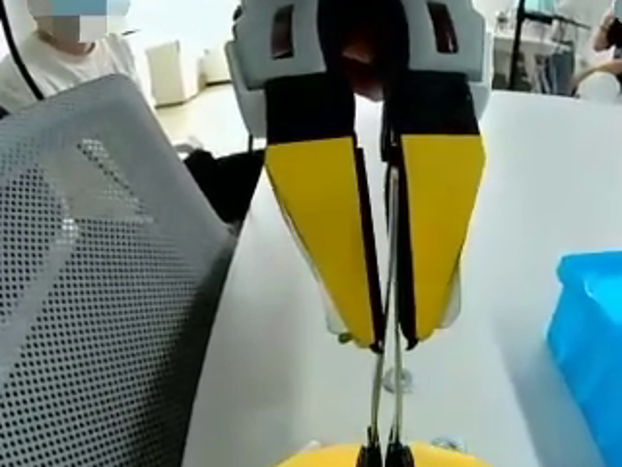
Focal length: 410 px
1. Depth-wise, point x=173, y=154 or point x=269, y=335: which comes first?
point x=269, y=335
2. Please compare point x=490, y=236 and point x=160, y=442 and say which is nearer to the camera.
point x=160, y=442
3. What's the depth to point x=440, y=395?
~17.8 centimetres
